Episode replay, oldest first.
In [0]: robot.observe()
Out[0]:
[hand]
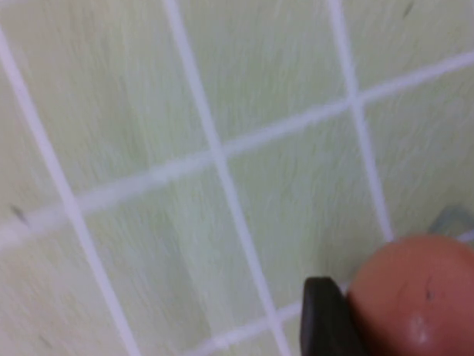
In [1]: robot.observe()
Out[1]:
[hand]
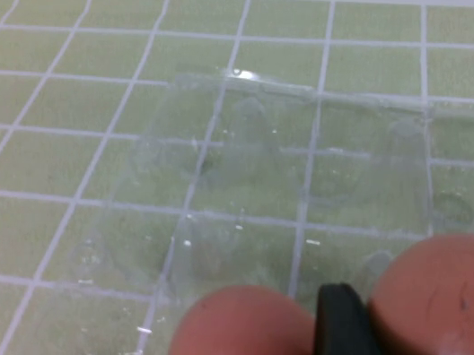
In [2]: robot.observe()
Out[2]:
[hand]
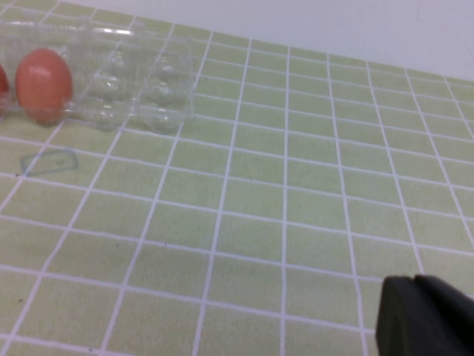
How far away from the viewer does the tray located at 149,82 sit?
The camera is 0.447 meters from the tray located at 149,82.
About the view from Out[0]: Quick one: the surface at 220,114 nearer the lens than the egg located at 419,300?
nope
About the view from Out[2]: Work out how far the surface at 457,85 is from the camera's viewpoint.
About 0.545 meters.
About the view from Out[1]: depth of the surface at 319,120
0.258 meters.
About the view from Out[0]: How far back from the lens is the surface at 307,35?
Around 0.124 meters.
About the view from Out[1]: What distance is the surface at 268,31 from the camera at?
Approximately 0.305 meters.
